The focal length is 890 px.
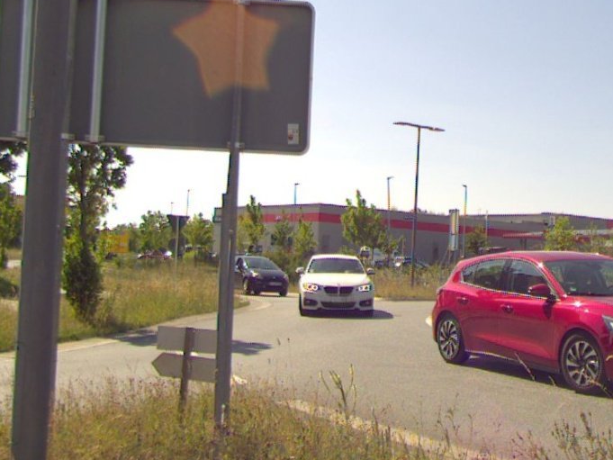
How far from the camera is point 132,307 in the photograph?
1736 centimetres

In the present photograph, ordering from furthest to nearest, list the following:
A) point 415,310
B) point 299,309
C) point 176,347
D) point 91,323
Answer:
1. point 299,309
2. point 91,323
3. point 415,310
4. point 176,347

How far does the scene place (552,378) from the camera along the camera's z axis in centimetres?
934

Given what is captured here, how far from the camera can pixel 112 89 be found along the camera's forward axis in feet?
17.9

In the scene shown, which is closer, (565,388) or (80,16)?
(80,16)

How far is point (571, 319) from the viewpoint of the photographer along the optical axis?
9038 millimetres

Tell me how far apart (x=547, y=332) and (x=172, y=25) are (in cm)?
570

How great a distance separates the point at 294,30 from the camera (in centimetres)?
545

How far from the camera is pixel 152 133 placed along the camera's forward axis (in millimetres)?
5454

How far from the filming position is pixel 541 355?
9.49m

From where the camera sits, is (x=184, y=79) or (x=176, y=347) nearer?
(x=184, y=79)

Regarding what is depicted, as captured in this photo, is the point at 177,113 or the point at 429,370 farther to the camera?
the point at 429,370

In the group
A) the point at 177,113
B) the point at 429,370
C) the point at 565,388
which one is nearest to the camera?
the point at 177,113

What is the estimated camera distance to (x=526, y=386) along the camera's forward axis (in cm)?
898

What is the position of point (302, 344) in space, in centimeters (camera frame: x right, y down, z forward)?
(-3, 160, 1294)

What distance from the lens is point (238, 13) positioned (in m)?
5.40

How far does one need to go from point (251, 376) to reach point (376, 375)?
1346 mm

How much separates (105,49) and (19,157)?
1788mm

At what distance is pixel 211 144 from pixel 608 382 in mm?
5807

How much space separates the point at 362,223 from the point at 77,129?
6341cm

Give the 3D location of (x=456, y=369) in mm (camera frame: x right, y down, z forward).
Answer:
(1733, 1535, 10045)

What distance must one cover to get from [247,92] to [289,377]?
4.83m

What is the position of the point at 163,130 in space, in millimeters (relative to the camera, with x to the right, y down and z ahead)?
(-848, -574, 5476)
